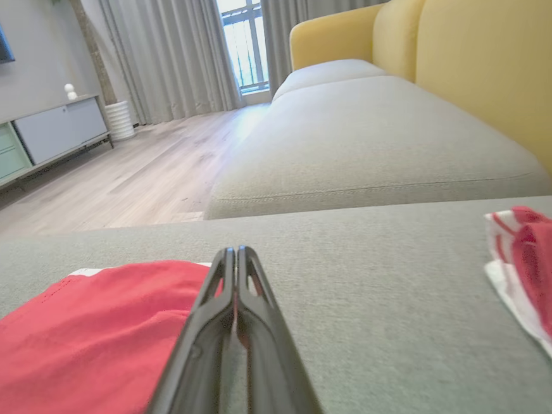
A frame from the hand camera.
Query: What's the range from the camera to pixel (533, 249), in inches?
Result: Around 8 inches
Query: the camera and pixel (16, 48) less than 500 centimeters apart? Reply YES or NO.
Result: YES
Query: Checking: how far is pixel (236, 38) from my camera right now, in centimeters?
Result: Around 356 centimeters
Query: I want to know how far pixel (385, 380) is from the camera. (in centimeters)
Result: Around 17 centimeters
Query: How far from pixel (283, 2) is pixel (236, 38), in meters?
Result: Around 0.63 meters
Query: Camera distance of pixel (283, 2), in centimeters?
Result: Around 321 centimeters
